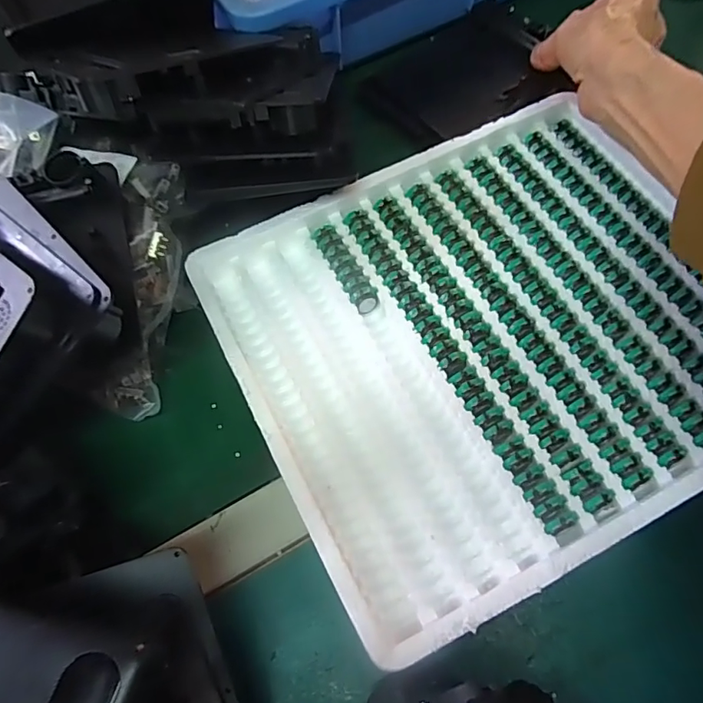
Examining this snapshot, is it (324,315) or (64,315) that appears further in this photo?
(324,315)

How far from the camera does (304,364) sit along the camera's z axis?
0.315m

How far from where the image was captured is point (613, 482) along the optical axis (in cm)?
24.8

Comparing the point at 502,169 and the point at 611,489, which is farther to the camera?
the point at 502,169

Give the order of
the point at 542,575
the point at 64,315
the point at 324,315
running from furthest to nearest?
the point at 324,315 → the point at 64,315 → the point at 542,575

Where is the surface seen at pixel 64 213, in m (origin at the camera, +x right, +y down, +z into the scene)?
(-0.168, -0.078, 0.308)

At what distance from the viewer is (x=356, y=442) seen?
287 mm

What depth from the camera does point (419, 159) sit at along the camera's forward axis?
1.203 ft

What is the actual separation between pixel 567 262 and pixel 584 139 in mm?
119

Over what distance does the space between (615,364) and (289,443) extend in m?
0.200

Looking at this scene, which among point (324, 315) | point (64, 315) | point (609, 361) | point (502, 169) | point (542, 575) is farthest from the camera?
point (502, 169)

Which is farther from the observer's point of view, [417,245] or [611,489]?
[417,245]

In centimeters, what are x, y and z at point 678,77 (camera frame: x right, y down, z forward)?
(17.2, -14.2, 26.0)

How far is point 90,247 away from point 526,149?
1.006 ft

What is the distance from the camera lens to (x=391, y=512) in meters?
0.264

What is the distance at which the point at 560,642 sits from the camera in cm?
24.2

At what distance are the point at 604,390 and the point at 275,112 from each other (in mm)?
255

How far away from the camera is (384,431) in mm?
289

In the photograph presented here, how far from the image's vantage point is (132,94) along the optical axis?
11.92 inches

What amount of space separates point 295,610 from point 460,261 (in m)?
0.242

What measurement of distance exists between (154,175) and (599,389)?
31.9 cm

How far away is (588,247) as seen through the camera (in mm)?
324

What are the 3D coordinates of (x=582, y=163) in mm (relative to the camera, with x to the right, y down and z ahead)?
(170, -135, 361)
